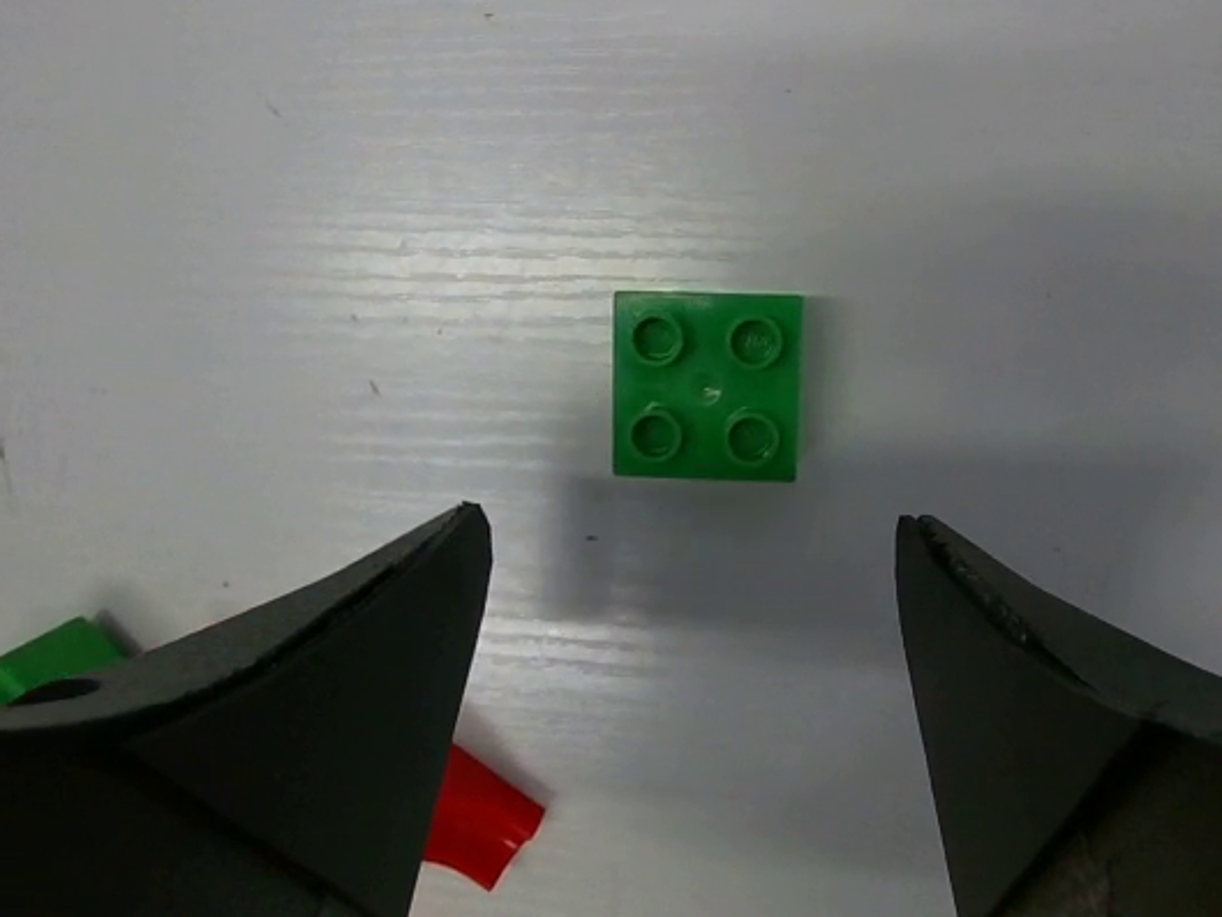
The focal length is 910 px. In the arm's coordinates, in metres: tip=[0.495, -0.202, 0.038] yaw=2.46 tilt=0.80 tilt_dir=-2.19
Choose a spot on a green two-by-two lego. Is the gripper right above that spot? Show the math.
Green two-by-two lego: at (708, 386)
Spot straight below the gripper: (701, 502)
Error right in the image: about 0.002 m
Error up in the image: about 0.023 m
Image right, in the arm's axes = (cos(yaw), sin(yaw)) = (cos(2.46), sin(2.46)) = (-0.777, 0.630)
Image up, in the arm's axes = (-sin(yaw), cos(yaw)) = (-0.630, -0.777)
Move = error right * image right + error up * image up = 0.002 * (-0.777, 0.630) + 0.023 * (-0.630, -0.777) = (-0.016, -0.017) m
New position = tip + move = (0.495, -0.202) + (-0.016, -0.017) = (0.479, -0.219) m
Length of the move = sqrt((-0.016)^2 + (-0.017)^2) = 0.023 m
Lined up (within 0.02 m)? 0.023 >= 0.02, so no
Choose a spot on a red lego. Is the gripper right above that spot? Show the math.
Red lego: at (474, 818)
Spot straight below the gripper: (701, 502)
Error right in the image: about -0.043 m
Error up in the image: about -0.062 m
Image right, in the arm's axes = (cos(yaw), sin(yaw)) = (cos(2.46), sin(2.46)) = (-0.777, 0.630)
Image up, in the arm's axes = (-sin(yaw), cos(yaw)) = (-0.630, -0.777)
Move = error right * image right + error up * image up = -0.043 * (-0.777, 0.630) + (-0.062) * (-0.630, -0.777) = (0.072, 0.021) m
New position = tip + move = (0.495, -0.202) + (0.072, 0.021) = (0.567, -0.181) m
Length of the move = sqrt(0.072^2 + 0.021^2) = 0.075 m
Lined up (within 0.02 m)? 0.075 >= 0.02, so no
